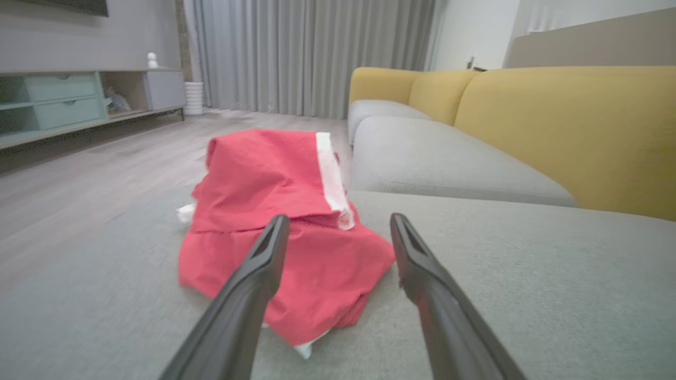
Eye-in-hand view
Depth reading at the point at (x=397, y=154)?
A: 2.5 ft
B: 1.7 ft
C: 5.8 ft
D: 3.8 ft
Answer: A
Which is the more faraway one, the point at (x=99, y=39) or the point at (x=622, y=132)?
A: the point at (x=99, y=39)
B: the point at (x=622, y=132)
Answer: A
How far into the scene is the point at (x=520, y=106), counting from the camera?
A: 11.3 ft
B: 3.3 ft
C: 5.0 ft
D: 7.5 ft
Answer: B
what is distance of the point at (x=168, y=70) to the camera
A: 7.4 ft
B: 1.9 ft
C: 3.8 ft
Answer: A
how far away is the point at (x=203, y=15) from the camera in this shot
A: 10.0 ft
B: 20.5 ft
C: 4.9 ft
Answer: A
If I'm looking through this camera, how far away is the point at (x=339, y=112)?
A: 7.0 ft
B: 11.7 ft
C: 19.5 ft
Answer: B
What distance is there between the point at (x=203, y=15) and the point at (x=99, y=39)?
A: 5.1 ft
B: 2.7 ft
Answer: A
